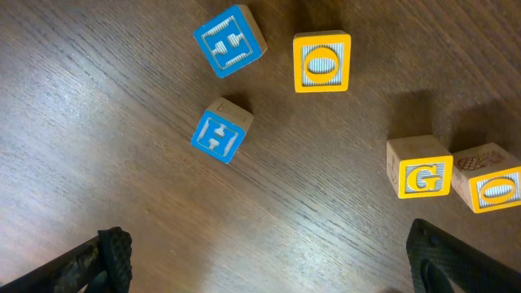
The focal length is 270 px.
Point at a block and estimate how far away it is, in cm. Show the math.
Location: (230, 39)
Edge pixels: (218, 16), (245, 65)
Apparent span = sqrt((245 - 218)**2 + (65 - 16)**2) = 56 px
Physical span ~ 2.9 cm
Distance = focal length * physical span / apparent span = 270 * 2.9 / 56 = 14.0 cm
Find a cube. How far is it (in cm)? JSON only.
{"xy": [487, 168], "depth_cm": 16.4}
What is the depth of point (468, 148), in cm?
18.4
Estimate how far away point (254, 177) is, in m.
0.22
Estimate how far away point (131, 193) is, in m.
0.25
